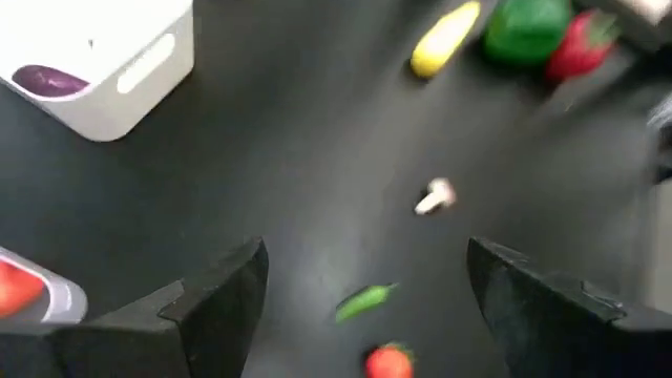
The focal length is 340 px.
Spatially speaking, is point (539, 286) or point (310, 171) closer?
point (539, 286)

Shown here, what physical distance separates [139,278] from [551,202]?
425mm

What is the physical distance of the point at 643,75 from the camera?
50.2cm

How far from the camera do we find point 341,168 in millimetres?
336

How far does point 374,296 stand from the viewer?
29.0cm

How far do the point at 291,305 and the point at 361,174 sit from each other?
13.9 centimetres

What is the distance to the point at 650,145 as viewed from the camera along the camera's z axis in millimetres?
461

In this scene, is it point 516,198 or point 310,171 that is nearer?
point 310,171

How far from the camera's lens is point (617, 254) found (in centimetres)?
39.1

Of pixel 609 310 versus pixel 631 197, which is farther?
pixel 631 197

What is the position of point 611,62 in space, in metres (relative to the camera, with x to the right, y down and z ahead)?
(0.399, -0.190, 0.492)

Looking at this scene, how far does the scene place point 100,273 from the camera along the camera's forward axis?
26.1 cm

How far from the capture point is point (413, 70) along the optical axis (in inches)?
15.49

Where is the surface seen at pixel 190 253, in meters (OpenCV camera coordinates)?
(-0.123, 0.051, 0.281)

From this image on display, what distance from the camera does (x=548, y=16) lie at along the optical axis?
37.7 centimetres

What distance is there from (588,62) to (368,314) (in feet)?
1.296

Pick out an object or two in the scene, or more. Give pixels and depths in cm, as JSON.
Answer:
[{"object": "purple onion", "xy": [50, 79], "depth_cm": 26.8}, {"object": "small tomato", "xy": [390, 362], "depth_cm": 26.6}, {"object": "green chili", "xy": [365, 302], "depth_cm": 28.8}]

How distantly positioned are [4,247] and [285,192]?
213 millimetres
